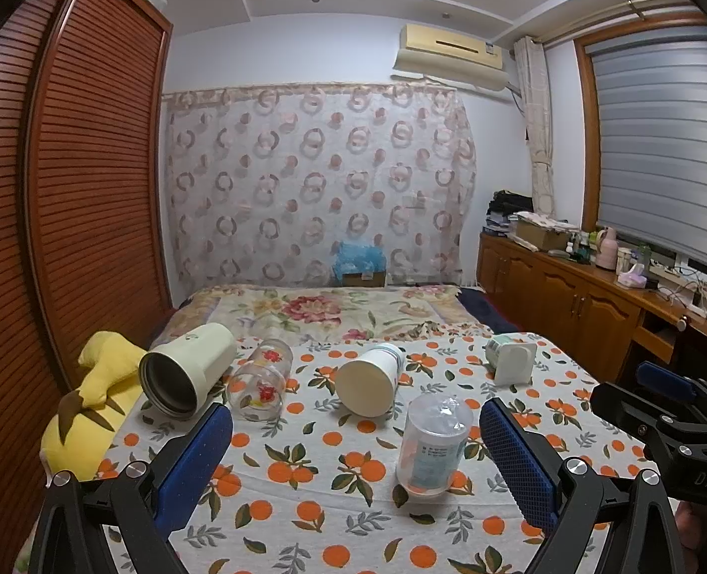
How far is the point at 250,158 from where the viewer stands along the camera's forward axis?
197.6cm

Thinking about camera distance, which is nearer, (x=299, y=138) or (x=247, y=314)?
(x=247, y=314)

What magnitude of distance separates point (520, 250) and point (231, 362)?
1.951 m

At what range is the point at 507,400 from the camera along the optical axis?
34.9cm

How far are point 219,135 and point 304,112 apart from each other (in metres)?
0.632

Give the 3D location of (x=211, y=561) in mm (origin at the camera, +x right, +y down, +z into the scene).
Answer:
(-114, 209, 146)

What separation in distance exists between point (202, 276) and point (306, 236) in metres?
0.853

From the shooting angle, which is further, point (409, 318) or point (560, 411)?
point (409, 318)

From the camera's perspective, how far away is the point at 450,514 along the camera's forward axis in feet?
0.657

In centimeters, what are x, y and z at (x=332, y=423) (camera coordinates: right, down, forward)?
(-2.5, 15.3, 32.2)

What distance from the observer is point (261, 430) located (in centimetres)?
30.4

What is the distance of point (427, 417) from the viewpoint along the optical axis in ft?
0.729

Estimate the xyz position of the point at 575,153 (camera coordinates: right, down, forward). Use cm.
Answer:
(153.8, -98.7, 159.7)

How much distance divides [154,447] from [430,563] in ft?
0.992

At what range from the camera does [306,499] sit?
0.725 ft

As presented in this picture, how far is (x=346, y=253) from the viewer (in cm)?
222.9

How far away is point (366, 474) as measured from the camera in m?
0.252

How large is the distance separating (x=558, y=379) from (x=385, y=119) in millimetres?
2122

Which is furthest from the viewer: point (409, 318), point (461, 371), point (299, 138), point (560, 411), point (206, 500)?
point (299, 138)

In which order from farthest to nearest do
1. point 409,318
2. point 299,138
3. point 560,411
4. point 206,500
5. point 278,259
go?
point 278,259 → point 299,138 → point 409,318 → point 560,411 → point 206,500

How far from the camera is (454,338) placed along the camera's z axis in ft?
1.691

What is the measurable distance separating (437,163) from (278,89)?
4.254ft

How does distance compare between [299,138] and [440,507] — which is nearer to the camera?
[440,507]
